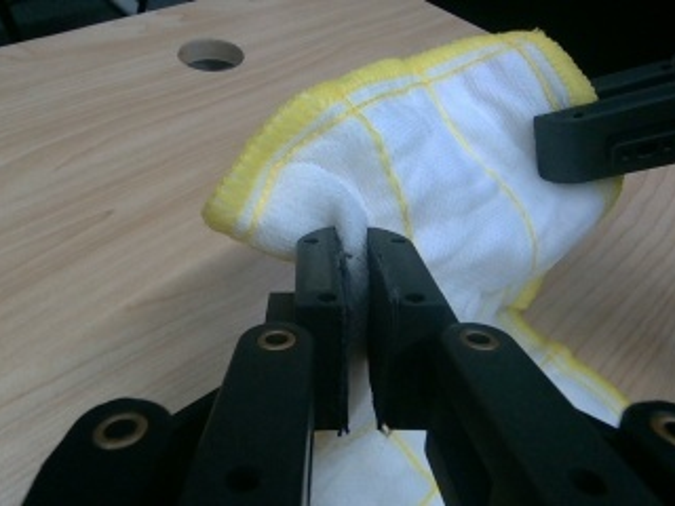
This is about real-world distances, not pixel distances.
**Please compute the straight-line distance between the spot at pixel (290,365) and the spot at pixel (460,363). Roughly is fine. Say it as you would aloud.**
One inch

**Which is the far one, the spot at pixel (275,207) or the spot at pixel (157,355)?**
The spot at pixel (157,355)

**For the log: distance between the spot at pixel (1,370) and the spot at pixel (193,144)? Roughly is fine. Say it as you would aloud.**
Six inches

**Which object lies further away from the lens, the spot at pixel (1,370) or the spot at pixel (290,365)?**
The spot at pixel (1,370)

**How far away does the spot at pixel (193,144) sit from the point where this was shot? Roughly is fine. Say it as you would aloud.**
Eleven inches

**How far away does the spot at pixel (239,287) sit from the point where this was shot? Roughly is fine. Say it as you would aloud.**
Eight inches

